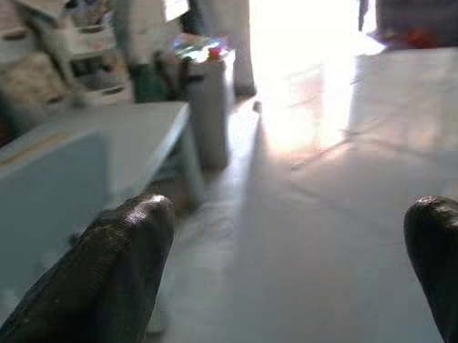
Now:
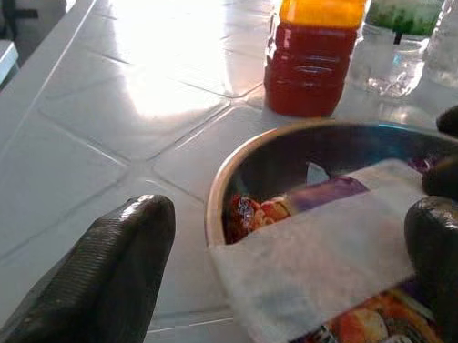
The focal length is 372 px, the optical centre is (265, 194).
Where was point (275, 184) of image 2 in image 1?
out of view
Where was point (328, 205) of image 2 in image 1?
out of view
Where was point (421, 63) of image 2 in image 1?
out of view
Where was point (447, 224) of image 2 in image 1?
on the gripper
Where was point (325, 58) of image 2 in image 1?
out of view
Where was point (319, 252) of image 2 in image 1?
out of view
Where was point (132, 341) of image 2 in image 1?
on the gripper
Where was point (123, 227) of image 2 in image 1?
on the gripper
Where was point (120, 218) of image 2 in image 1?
on the gripper
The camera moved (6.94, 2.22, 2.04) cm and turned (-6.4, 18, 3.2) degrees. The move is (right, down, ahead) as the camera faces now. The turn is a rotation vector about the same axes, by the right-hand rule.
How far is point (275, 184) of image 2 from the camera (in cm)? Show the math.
Same point in image 1: out of view, so can't triangulate
Depth by eye ≈ 17.1 cm
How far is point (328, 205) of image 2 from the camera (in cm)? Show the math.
Same point in image 1: out of view, so can't triangulate
Depth by eye ≈ 13.0 cm
